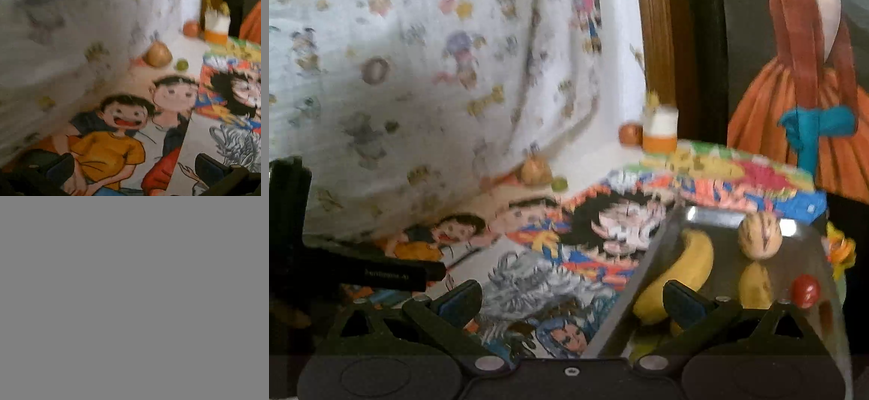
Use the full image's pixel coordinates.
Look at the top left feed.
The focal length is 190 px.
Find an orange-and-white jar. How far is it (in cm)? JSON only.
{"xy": [217, 30], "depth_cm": 50.8}
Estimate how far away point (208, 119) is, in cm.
23.5
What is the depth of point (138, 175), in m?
0.174
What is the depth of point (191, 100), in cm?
28.0
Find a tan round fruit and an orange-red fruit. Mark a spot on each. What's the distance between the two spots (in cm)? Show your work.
Tan round fruit: pixel (157, 54), depth ≈ 35.2 cm
Orange-red fruit: pixel (192, 28), depth ≈ 56.4 cm
Gap across the image ≈ 21.6 cm
Depth gap = 56.4 - 35.2 = 21.2 cm
Straight-line distance = √(gap across the image² + depth gap²) = √(21.6² + 21.2²) = 30.3 cm
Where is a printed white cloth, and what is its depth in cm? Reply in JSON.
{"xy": [31, 21], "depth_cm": 11.9}
